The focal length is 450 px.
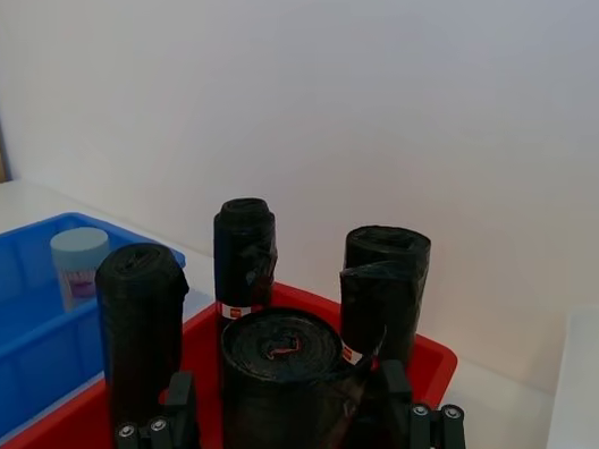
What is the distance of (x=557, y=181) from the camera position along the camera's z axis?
1.102 feet

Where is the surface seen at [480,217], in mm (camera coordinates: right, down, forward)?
(148, -6, 373)

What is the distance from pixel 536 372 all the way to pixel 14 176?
2.747 feet

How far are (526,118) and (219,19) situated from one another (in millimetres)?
298

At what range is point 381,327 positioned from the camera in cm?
25.2

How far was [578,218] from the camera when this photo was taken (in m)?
0.336

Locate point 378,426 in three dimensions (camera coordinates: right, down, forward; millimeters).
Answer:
(49, 127, 276)

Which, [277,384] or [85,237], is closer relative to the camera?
[277,384]

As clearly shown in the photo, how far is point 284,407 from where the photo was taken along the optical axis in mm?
147

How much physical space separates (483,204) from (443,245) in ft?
0.166

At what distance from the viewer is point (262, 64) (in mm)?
437

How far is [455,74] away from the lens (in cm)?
35.0

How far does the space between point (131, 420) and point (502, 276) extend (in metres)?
0.304

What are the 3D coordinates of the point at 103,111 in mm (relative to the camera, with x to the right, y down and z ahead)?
(-260, -150, 584)

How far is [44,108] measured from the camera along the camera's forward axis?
2.146 ft

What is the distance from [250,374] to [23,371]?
235 millimetres

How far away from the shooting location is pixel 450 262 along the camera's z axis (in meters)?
0.398

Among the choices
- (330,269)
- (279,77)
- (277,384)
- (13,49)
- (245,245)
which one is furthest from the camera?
(13,49)

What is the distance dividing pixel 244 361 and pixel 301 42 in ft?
1.090

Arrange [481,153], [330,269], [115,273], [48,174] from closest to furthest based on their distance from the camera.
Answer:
[115,273] → [481,153] → [330,269] → [48,174]

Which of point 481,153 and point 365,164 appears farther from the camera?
point 365,164

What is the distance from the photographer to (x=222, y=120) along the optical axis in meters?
0.484

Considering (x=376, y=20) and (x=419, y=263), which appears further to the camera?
(x=376, y=20)
